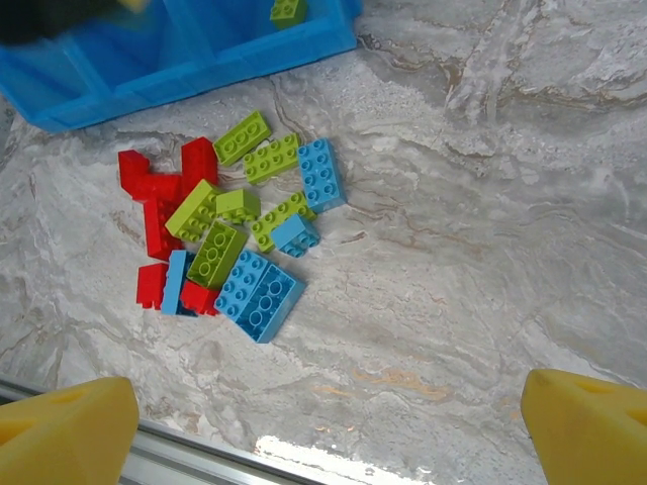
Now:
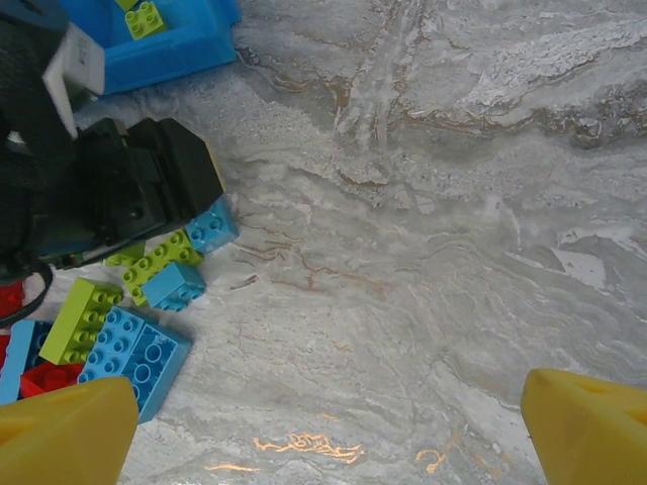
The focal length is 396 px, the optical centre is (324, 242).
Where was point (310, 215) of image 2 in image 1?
[417, 182]
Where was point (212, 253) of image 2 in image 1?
[327, 211]
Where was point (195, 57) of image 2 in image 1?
[326, 42]
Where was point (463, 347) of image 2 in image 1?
[556, 309]
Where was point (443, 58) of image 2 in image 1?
[561, 35]
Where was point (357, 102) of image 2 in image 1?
[469, 80]
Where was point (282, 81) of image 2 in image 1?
[399, 63]
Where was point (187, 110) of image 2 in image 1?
[314, 90]
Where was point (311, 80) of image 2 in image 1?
[427, 61]
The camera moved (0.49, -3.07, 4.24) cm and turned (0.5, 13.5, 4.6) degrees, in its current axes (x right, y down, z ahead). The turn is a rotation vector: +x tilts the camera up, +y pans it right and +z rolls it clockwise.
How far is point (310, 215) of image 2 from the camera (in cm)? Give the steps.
In image 1: (417, 182)
Lens distortion: small
Without the rotation = (417, 182) rotated by (-0.5, -13.5, -4.6) degrees = (317, 184)
Shift in y = 184 - 215 = -31 px
Pixels from centre = 184 - 242 = -58 px
Depth = (focal length * move down - pixels from centre * move ahead) / shift = (396 * (-3.07) - (-58) * 4.24) / (-31) = (-1215.72 - (-245.92)) / (-31) = -969.8 / (-31) = 31.3 cm
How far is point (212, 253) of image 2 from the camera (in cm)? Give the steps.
In image 1: (327, 211)
Lens distortion: small
Without the rotation = (327, 211) rotated by (-0.5, -13.5, -4.6) degrees = (230, 217)
Shift in y = 217 - 253 = -36 px
Pixels from centre = 217 - 242 = -25 px
Depth = (focal length * move down - pixels from centre * move ahead) / shift = (396 * (-3.07) - (-25) * 4.24) / (-36) = (-1215.72 - (-106)) / (-36) = -1109.72 / (-36) = 30.8 cm
